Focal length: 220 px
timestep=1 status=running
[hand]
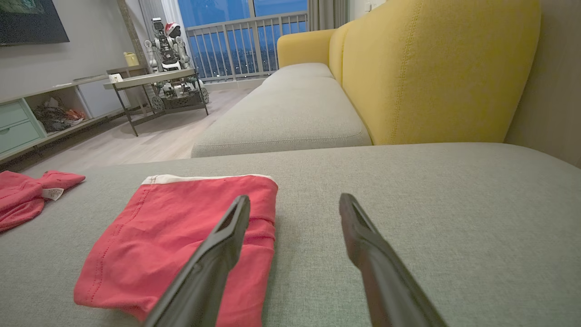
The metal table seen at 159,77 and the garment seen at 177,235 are 87.0 inches apart.
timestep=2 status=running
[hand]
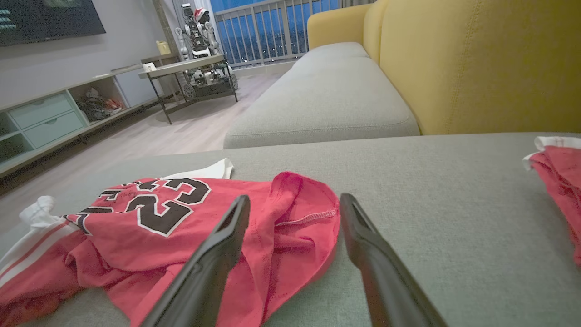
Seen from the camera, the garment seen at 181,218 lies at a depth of 8.6 inches.
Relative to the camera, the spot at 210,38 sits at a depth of 105.9 inches.
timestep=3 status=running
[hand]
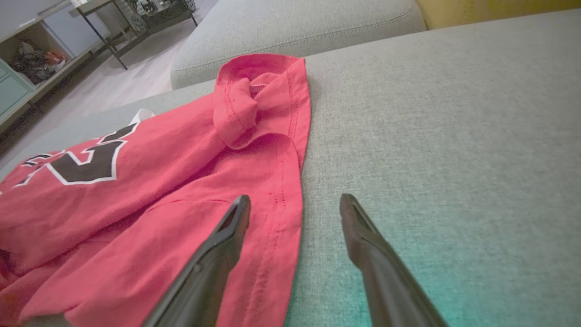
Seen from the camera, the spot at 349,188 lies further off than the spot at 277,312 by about 1.4 inches.
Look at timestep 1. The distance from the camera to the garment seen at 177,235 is 8.3 inches.
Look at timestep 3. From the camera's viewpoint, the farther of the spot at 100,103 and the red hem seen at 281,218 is the spot at 100,103.
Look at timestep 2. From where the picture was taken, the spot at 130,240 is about 8.0 inches away.
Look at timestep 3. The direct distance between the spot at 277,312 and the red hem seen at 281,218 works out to 1.8 inches.
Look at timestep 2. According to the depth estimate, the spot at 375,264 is 2.8 inches from the camera.
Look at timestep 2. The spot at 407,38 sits 28.5 inches from the camera.
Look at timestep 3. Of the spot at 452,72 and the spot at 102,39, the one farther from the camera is the spot at 102,39.
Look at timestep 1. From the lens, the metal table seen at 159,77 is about 75.4 inches away.
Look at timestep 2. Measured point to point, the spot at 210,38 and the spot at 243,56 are 47.6 inches apart.
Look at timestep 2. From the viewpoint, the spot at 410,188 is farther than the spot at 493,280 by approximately 3.8 inches.
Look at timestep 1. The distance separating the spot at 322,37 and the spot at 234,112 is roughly 83.7 inches.
